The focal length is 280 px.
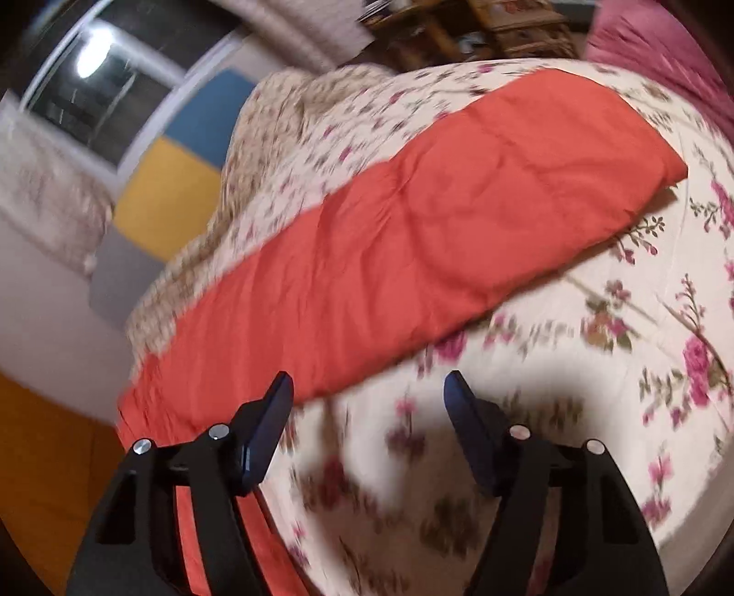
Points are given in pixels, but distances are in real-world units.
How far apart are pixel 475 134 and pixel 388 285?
0.13 meters

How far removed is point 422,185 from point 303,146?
309mm

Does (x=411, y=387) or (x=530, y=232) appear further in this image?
(x=411, y=387)

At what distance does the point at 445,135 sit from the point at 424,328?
15.1 centimetres

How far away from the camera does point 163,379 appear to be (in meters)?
0.29

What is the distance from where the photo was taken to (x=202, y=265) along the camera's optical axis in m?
0.87

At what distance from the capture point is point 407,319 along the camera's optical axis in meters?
0.15

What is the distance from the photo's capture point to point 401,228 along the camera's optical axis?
175mm

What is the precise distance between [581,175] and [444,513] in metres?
0.19

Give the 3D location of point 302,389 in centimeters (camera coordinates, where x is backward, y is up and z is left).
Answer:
(-18.2, -5.6, 4.4)

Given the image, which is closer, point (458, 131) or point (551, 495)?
point (551, 495)

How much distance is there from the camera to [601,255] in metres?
0.10

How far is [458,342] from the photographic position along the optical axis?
138 mm

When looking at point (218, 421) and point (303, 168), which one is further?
point (303, 168)

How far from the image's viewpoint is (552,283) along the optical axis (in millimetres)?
115

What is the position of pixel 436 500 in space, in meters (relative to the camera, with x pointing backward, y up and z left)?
(-0.110, -0.095, -0.034)

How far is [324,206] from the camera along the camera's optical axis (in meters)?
0.25
